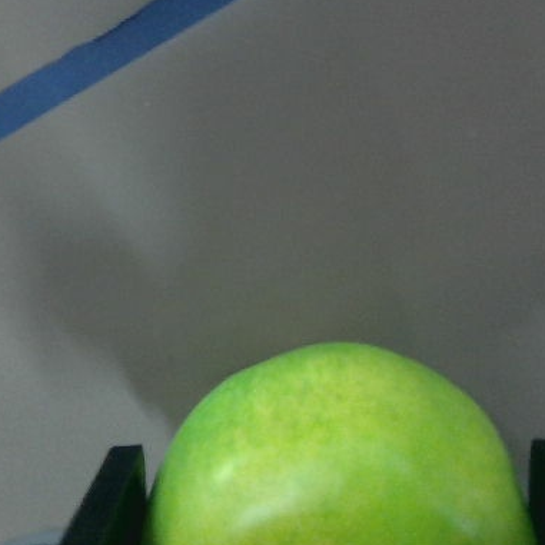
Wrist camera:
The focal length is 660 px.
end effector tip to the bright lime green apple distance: 3.1 centimetres.
